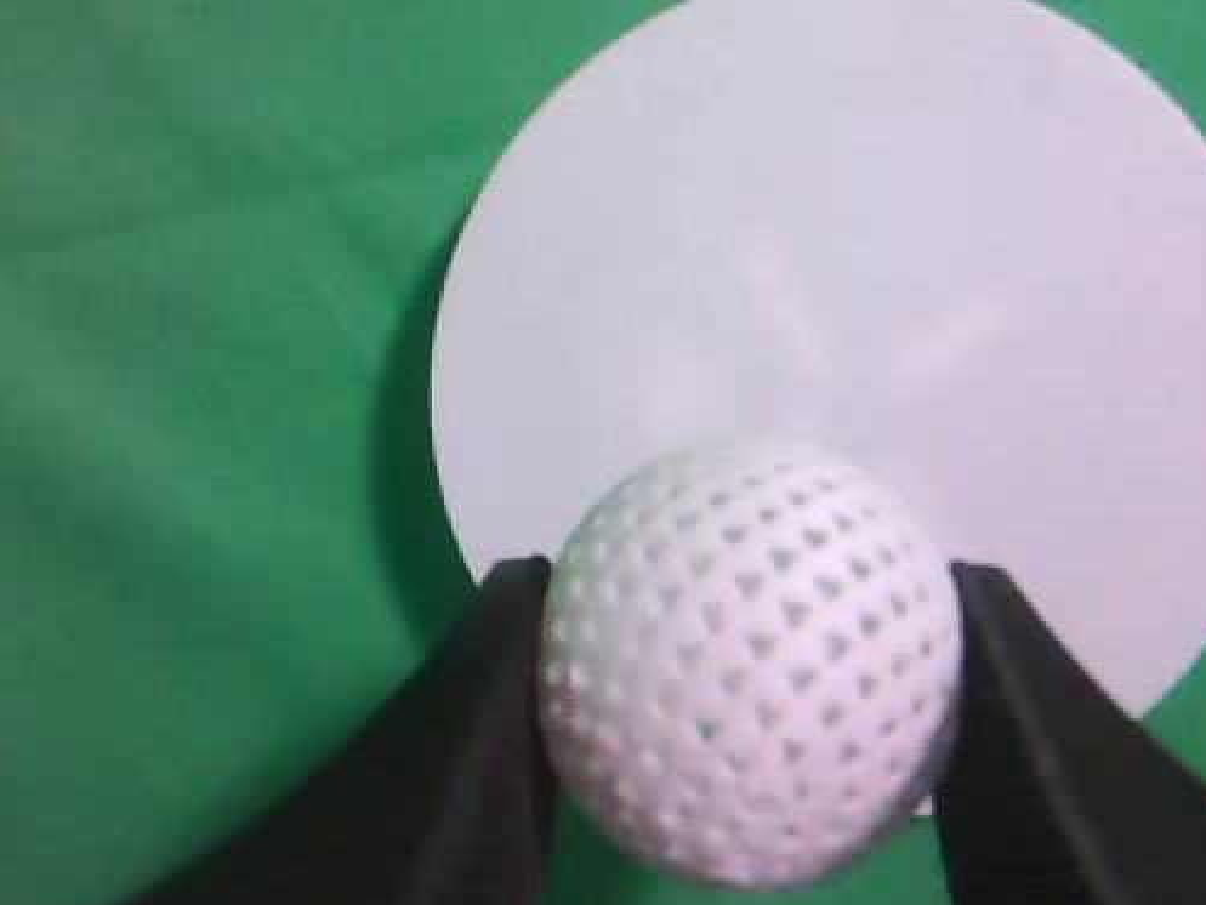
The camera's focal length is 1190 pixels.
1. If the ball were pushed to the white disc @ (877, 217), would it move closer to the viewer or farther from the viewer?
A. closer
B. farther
B.
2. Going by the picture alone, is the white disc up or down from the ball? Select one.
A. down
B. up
B.
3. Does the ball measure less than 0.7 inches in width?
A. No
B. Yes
A.
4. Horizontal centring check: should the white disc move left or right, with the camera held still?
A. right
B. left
B.
